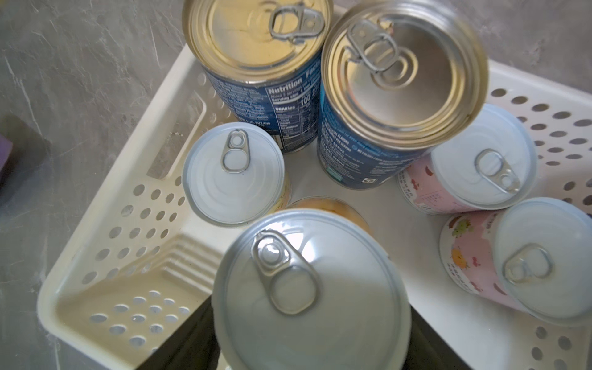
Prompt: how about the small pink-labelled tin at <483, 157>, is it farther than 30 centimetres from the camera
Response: no

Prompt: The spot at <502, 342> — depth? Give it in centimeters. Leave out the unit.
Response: 18.1

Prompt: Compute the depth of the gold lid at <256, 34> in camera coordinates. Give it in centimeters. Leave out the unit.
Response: 12.0

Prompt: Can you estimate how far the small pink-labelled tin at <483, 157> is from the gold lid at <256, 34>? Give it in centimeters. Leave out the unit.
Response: 17.1

